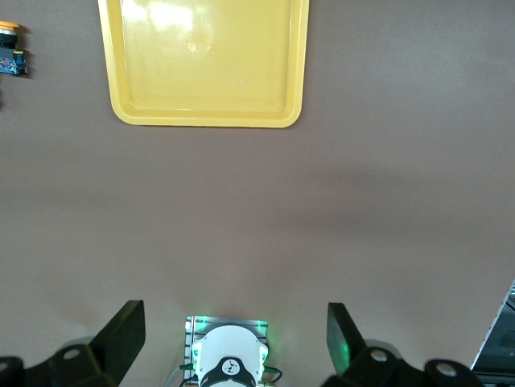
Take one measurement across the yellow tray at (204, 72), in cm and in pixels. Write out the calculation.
True size ≈ 33.4 cm
Edge pixels: (106, 64), (304, 64)
Size in the image = 304 - 106 = 198 px
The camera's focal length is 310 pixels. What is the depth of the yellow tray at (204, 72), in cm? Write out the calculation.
Depth = focal length * true size / size in the image = 310 * 33.4 / 198 = 52.3 cm
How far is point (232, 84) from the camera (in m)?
0.562
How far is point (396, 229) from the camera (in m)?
0.678
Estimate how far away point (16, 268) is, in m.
0.675
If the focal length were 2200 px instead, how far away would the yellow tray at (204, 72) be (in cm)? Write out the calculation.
Depth = focal length * true size / size in the image = 2200 * 33.4 / 198 = 371.1 cm
